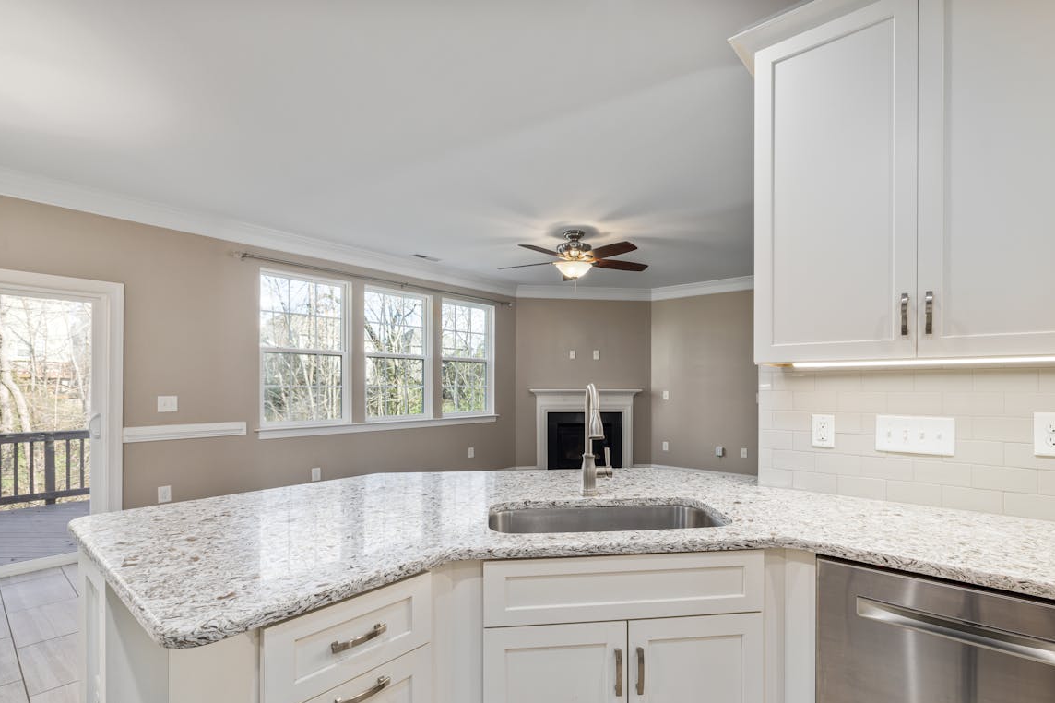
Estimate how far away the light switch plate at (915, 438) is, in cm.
158.7
